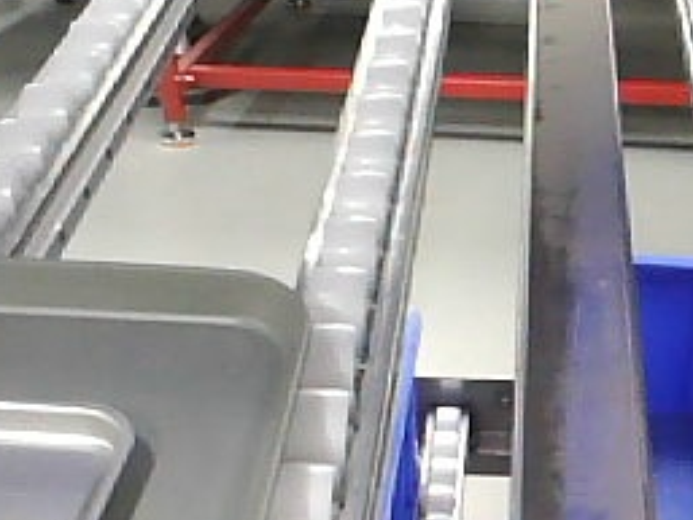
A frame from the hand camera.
The photo places the spot at pixel (x=163, y=305) at a depth of 46.8 cm.
From the viewpoint of this photo, the spot at pixel (x=44, y=179) is 59.5 cm away.
The direct distance between the spot at pixel (x=163, y=305) and the spot at pixel (x=165, y=381) works out to 3.7 cm.
The spot at pixel (x=165, y=381) appears at a camera distance of 43.9 cm.
